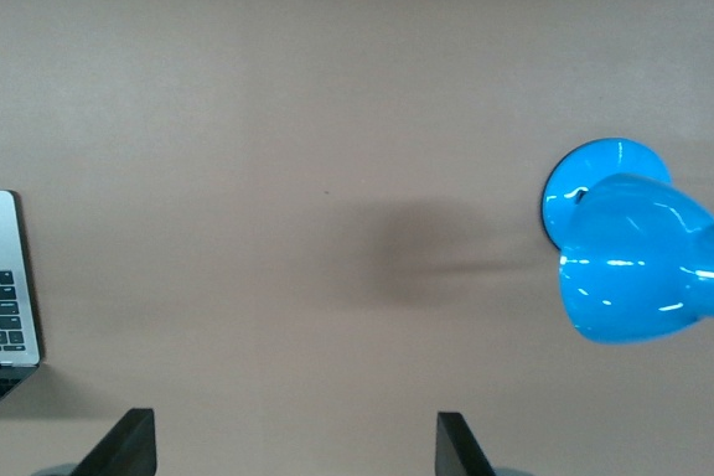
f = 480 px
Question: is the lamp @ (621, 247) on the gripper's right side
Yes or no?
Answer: yes

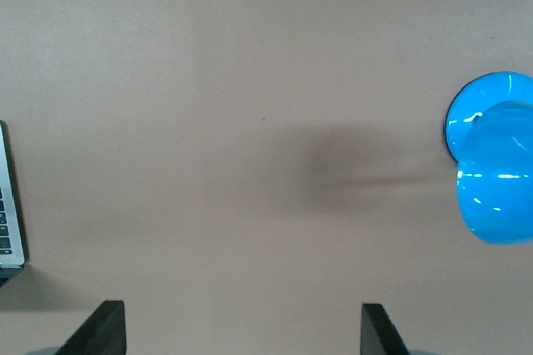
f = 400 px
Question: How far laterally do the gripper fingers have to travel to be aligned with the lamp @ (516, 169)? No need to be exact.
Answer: right 192 mm

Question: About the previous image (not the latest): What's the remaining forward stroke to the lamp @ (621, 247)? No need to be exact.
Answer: 139 mm

